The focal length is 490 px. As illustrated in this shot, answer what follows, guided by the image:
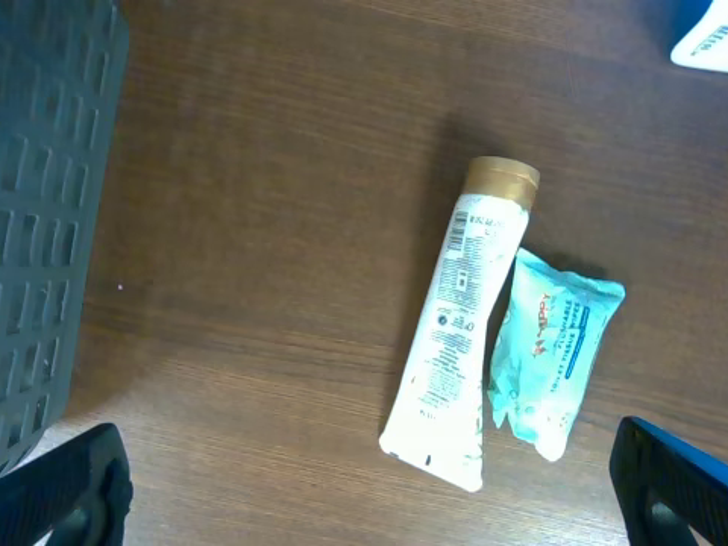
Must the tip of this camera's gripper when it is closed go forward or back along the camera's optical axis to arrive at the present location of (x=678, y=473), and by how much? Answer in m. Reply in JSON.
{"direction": "back", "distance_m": 0.024}

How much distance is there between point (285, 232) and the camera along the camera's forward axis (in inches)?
14.03

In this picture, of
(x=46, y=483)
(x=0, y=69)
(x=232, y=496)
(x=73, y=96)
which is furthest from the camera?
(x=232, y=496)

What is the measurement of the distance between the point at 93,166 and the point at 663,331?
41.9cm

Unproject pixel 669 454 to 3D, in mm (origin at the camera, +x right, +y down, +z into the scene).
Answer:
(48, 28, 75)

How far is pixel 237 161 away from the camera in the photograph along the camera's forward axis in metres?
0.36

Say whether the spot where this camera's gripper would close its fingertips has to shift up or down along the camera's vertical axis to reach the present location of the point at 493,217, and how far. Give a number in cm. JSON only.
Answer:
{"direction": "up", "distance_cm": 6.9}

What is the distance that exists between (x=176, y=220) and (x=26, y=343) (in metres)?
0.12

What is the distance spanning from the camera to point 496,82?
35.9cm

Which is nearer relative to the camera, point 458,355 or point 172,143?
point 458,355

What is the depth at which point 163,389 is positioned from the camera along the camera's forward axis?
355 mm

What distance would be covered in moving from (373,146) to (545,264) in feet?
0.48

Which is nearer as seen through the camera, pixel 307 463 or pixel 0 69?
pixel 0 69

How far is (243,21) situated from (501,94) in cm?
19.6

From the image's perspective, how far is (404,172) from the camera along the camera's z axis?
1.172ft

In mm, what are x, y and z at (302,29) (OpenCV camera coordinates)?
(-45, -178, 359)

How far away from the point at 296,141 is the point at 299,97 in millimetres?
32

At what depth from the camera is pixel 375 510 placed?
0.35 m

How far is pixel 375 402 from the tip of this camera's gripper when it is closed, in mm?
267

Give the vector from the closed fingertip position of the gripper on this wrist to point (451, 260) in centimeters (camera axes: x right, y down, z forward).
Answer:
(5.6, -4.2, 22.5)

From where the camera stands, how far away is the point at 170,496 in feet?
1.16

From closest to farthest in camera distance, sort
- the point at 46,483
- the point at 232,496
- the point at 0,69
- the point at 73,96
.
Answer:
the point at 46,483, the point at 0,69, the point at 73,96, the point at 232,496

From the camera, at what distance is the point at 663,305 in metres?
0.36

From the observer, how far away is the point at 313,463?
355mm

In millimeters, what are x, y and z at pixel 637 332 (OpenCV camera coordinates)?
(201, 44, 356)

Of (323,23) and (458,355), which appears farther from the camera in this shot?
(323,23)

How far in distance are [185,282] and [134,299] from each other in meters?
0.04
